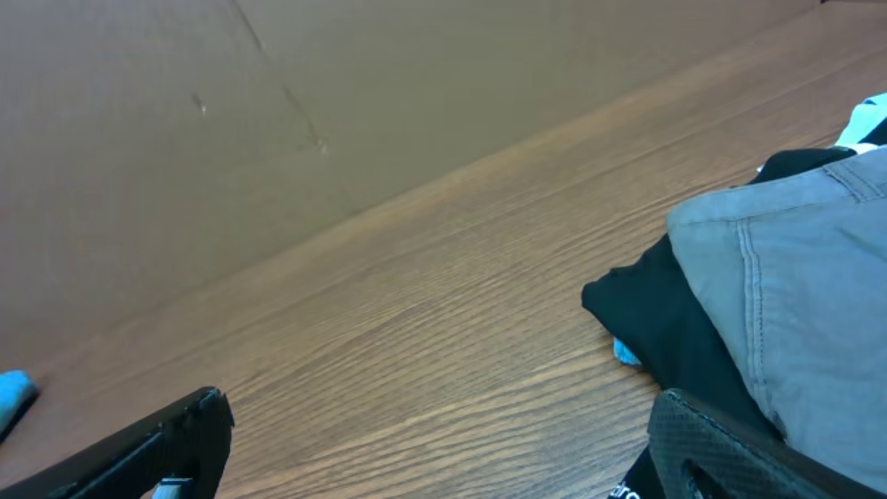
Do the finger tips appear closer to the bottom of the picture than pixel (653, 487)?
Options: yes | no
no
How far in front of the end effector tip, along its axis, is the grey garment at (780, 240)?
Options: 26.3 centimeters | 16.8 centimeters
16.8 centimeters
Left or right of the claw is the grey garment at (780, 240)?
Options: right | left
right
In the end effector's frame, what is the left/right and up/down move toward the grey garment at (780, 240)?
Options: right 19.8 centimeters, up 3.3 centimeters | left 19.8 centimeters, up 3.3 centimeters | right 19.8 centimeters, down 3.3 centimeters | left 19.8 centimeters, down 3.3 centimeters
right 19.8 centimeters, down 3.3 centimeters
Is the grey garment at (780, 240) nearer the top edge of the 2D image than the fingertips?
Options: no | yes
yes
